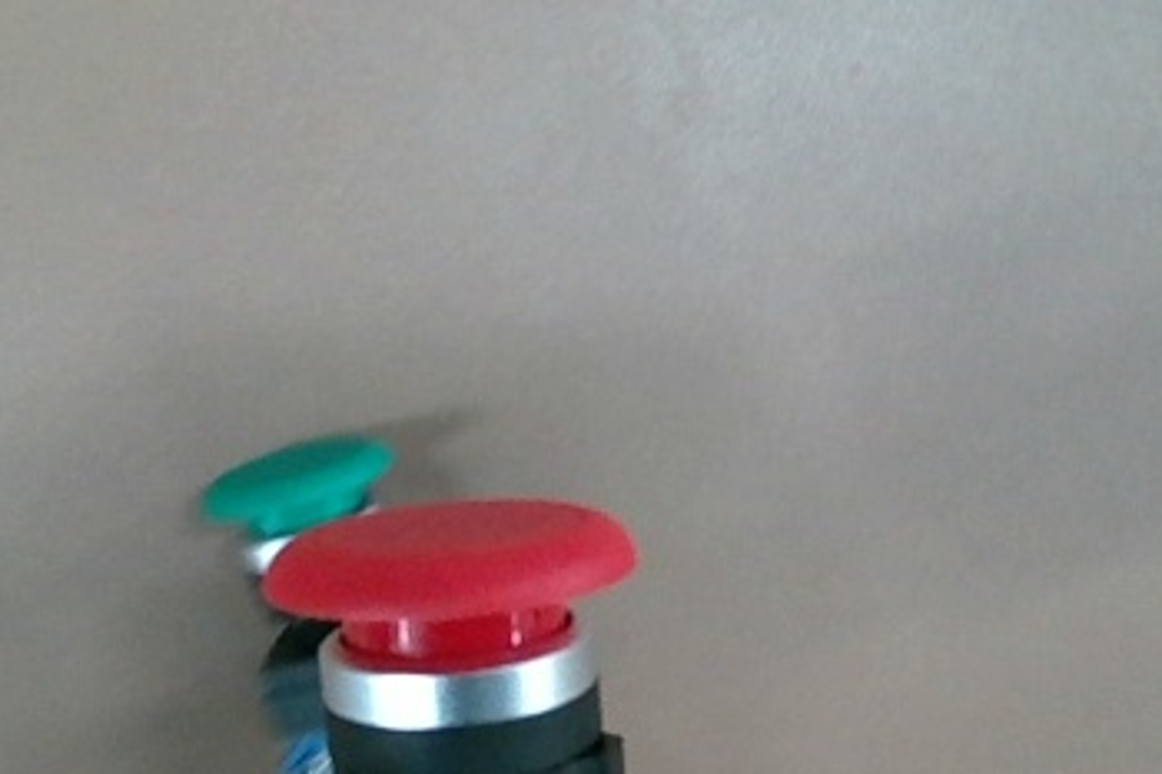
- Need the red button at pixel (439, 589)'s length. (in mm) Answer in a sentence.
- The true length of the red button at pixel (439, 589), not its pixel size, is 37 millimetres.
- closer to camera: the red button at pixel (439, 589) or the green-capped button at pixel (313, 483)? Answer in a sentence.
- The nearer to the camera, of the red button at pixel (439, 589) and the green-capped button at pixel (313, 483), is the red button.
